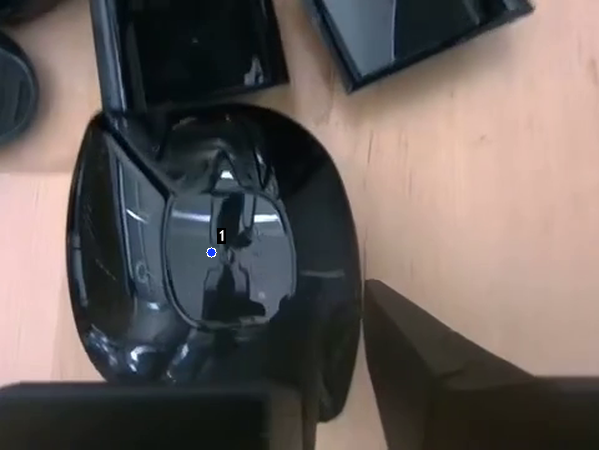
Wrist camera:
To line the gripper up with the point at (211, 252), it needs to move 4 cm left.
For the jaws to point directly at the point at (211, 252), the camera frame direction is up.
